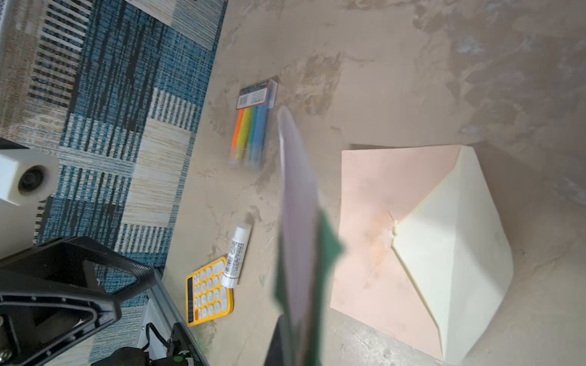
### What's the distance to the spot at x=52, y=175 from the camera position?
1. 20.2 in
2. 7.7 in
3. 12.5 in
2

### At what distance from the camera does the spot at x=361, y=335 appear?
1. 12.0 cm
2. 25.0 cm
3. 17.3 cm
2

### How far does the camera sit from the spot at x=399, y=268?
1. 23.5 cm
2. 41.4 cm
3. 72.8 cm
1

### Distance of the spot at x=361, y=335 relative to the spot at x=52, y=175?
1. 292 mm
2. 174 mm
1

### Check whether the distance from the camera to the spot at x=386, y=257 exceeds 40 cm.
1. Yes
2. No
2

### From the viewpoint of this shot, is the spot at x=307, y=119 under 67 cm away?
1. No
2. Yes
2

